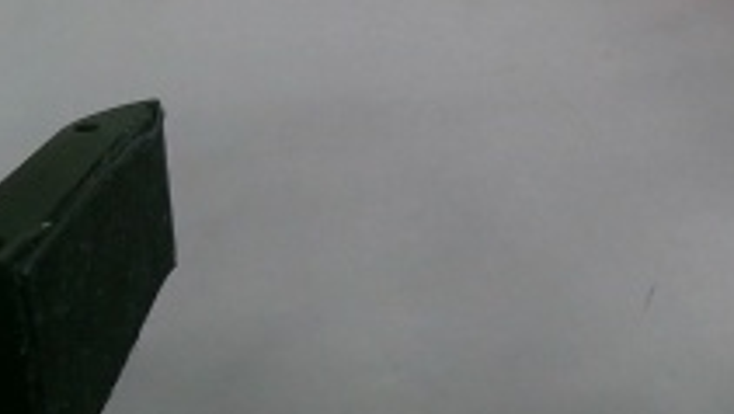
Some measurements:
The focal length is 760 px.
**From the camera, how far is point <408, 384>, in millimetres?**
130 millimetres

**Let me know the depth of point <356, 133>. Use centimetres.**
15.8 centimetres

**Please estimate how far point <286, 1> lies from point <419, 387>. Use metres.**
0.097 metres

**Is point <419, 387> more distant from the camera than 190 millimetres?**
nope

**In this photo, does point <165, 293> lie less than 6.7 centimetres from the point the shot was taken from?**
nope

